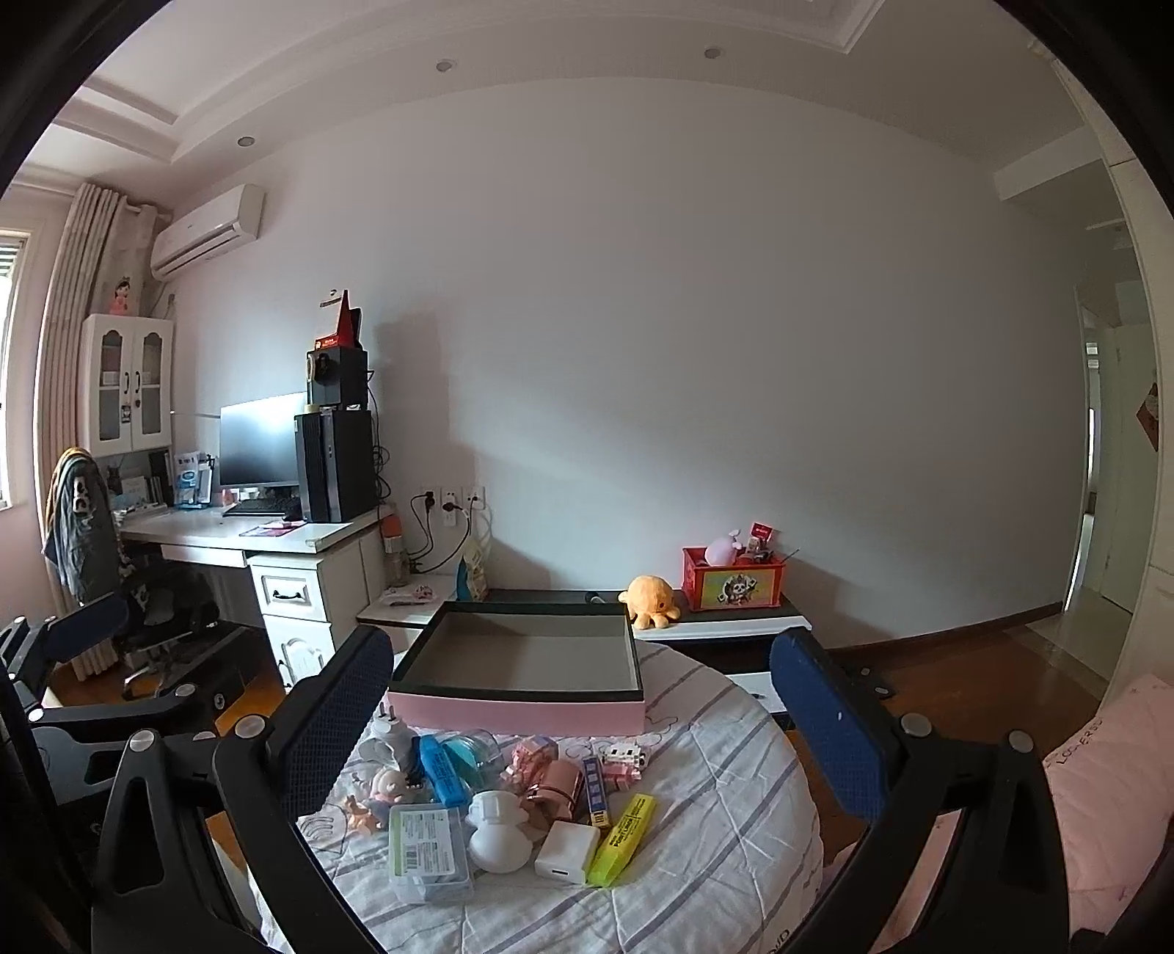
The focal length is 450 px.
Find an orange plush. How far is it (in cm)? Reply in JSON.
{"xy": [648, 599], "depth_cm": 133.5}
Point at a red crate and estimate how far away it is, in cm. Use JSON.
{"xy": [731, 580], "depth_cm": 139.8}
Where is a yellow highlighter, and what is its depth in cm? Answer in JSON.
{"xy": [622, 839], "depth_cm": 27.8}
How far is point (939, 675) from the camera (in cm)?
138.0
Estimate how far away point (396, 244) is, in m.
1.464
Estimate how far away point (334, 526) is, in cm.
126.6
